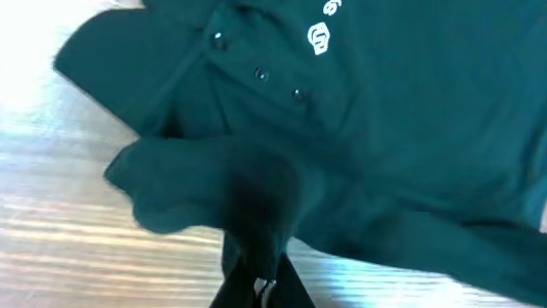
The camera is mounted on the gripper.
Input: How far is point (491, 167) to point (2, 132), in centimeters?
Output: 46.0 cm or so.
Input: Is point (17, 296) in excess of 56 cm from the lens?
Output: Nope.
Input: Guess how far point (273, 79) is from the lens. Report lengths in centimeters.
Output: Around 25.1 cm.
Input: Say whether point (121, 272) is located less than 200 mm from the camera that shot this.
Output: Nope.
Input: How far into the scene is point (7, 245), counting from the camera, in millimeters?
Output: It's 224 mm away.
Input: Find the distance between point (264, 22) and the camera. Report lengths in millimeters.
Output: It's roughly 240 mm from the lens.
